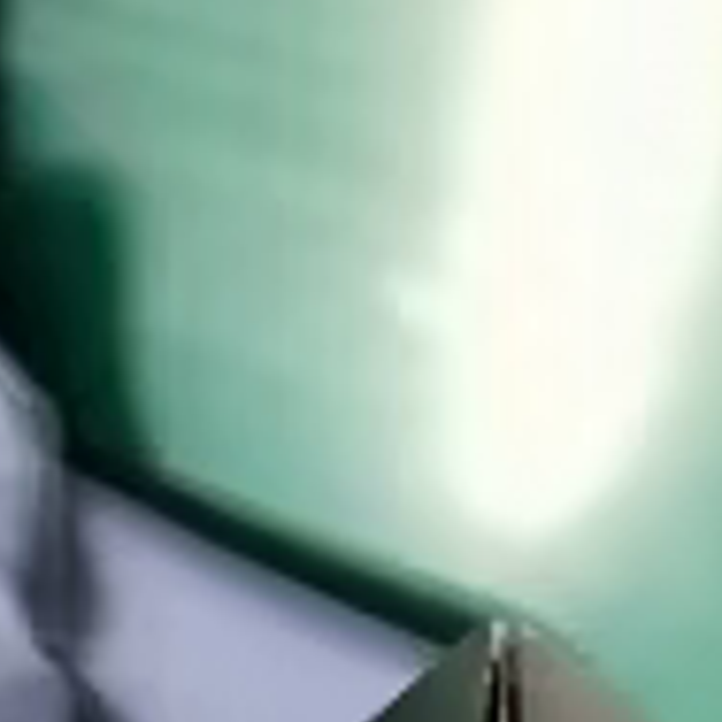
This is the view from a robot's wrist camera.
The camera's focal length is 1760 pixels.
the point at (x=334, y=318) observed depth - 30.7 centimeters
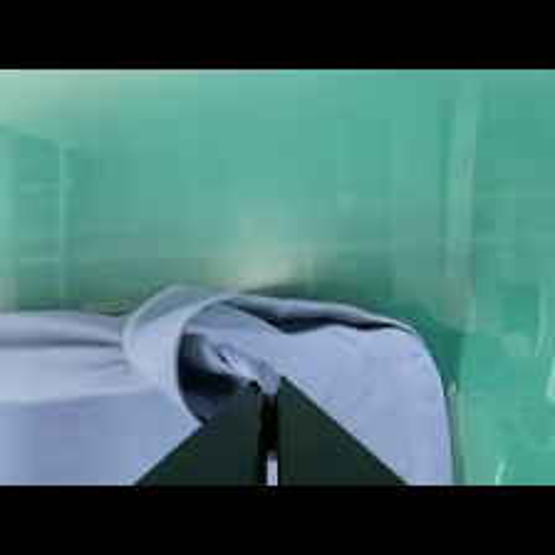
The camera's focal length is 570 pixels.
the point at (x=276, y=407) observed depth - 14.7 centimeters
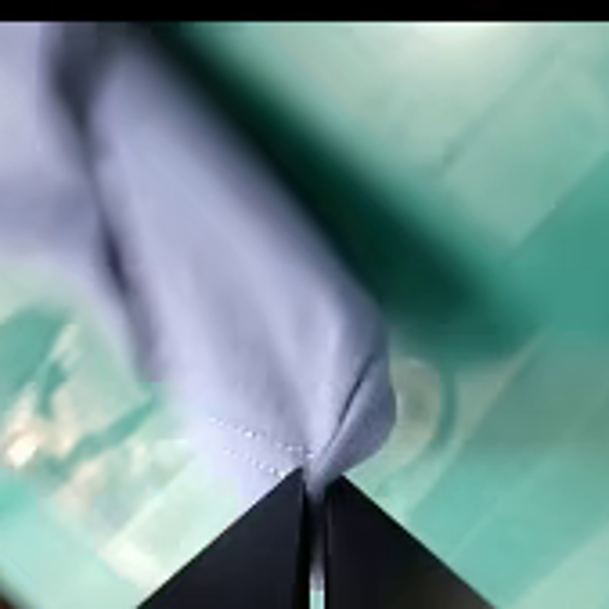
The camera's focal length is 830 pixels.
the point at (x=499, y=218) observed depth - 14.5 centimeters
